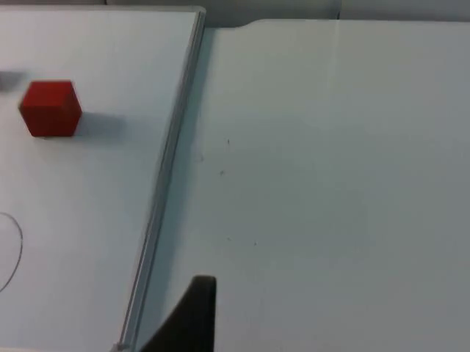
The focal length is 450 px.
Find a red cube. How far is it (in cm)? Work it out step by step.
Location: (51, 109)
Edges: (50, 80), (50, 136)
Size in the image = 136 - 80 = 56 px
Real size ≈ 6.7 cm
Depth = focal length * real size / size in the image = 450 * 6.7 / 56 = 53.8 cm
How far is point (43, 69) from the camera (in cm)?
64.8
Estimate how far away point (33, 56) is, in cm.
67.1
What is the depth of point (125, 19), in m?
0.732
